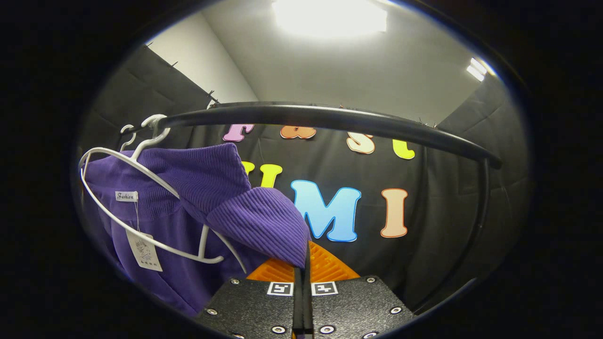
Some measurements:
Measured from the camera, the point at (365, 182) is 73.7 centimetres away.
